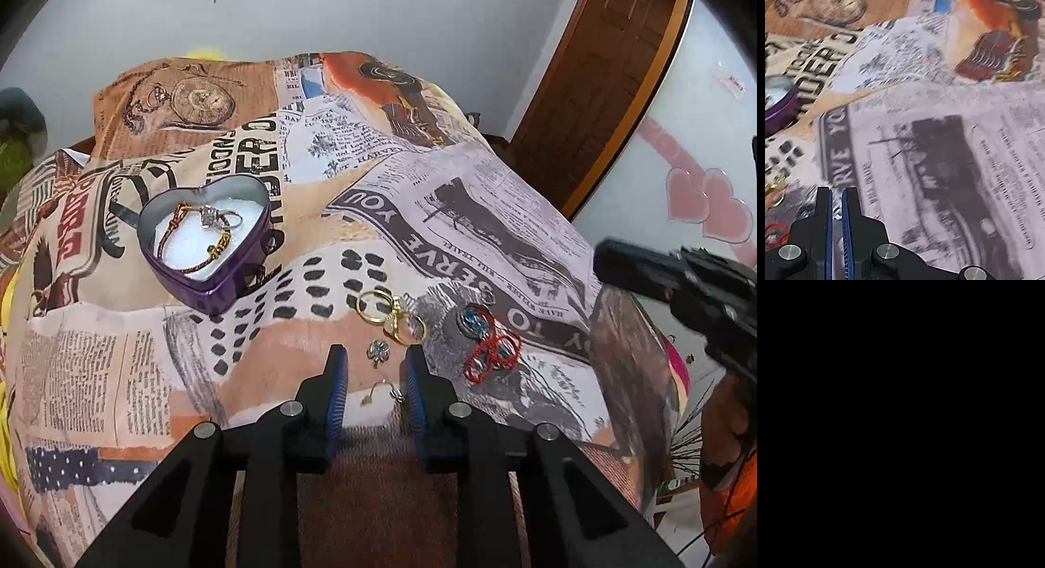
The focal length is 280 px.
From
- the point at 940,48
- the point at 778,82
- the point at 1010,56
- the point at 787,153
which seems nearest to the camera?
the point at 787,153

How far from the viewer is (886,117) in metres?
0.263

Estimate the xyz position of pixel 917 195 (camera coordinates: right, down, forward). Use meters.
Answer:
(0.011, 0.042, 0.215)

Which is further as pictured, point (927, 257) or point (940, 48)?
point (940, 48)

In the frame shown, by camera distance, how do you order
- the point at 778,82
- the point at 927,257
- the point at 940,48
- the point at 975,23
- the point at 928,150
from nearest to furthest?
the point at 927,257 < the point at 928,150 < the point at 778,82 < the point at 940,48 < the point at 975,23

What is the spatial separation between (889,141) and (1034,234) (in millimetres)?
154

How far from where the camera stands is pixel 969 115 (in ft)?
0.937

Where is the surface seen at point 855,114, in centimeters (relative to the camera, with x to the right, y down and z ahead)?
(-4.6, -2.3, 25.6)

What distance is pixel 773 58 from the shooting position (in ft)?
1.177

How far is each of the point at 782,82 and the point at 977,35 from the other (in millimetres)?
354

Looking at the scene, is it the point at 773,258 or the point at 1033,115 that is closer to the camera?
the point at 773,258

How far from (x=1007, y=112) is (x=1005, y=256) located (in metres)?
0.166

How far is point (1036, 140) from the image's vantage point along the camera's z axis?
283 millimetres

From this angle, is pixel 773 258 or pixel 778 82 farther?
pixel 778 82

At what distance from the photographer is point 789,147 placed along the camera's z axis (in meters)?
0.229

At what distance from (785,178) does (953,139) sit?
6.16 inches

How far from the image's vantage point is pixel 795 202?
0.638 feet

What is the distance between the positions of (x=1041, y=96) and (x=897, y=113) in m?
0.200

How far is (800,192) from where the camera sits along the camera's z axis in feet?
0.664

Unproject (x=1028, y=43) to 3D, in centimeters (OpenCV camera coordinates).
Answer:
(25.6, -18.1, 49.6)

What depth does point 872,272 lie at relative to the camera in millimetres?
76

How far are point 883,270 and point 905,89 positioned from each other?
0.230 meters

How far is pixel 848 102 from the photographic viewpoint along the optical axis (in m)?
0.294
